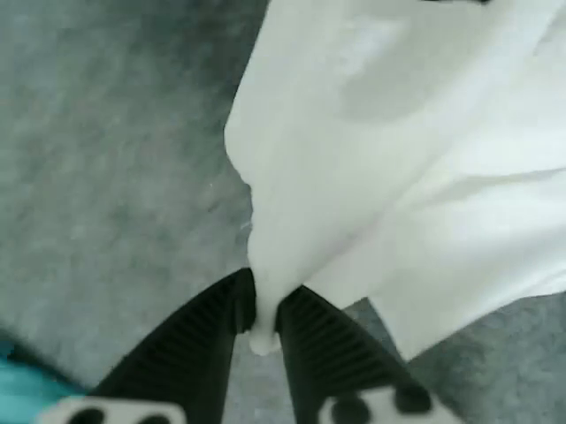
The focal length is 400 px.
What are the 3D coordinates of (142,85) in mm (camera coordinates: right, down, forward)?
(-64, -59, 186)

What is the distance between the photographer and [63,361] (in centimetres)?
24.4

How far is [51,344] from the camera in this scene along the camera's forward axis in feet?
0.786

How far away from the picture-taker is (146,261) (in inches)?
8.58

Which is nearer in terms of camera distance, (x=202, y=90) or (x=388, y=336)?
(x=202, y=90)

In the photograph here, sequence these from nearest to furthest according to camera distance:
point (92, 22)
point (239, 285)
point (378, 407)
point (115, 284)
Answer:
point (378, 407) → point (239, 285) → point (92, 22) → point (115, 284)

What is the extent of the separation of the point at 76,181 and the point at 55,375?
130 mm

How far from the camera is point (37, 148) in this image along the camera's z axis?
0.651 feet

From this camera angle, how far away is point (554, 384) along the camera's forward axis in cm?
23.5

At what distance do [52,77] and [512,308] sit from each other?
262 mm

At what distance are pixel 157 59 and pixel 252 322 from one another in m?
0.127

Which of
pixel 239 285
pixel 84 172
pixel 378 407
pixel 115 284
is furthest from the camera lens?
pixel 115 284

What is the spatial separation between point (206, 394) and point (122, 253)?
15.2cm

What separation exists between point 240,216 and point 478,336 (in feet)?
0.491

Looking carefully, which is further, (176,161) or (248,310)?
(176,161)

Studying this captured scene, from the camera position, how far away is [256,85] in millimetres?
174

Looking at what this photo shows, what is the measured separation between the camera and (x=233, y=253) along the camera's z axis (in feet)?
0.702

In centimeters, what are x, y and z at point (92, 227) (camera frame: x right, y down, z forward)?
(-10.0, 0.8, 21.2)

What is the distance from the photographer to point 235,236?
211 mm

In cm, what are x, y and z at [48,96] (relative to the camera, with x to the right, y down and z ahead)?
(-11.0, -5.5, 18.9)

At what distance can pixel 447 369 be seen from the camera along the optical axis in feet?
0.769

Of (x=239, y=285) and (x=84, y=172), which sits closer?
(x=239, y=285)

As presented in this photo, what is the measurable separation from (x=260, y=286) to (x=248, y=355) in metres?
0.124
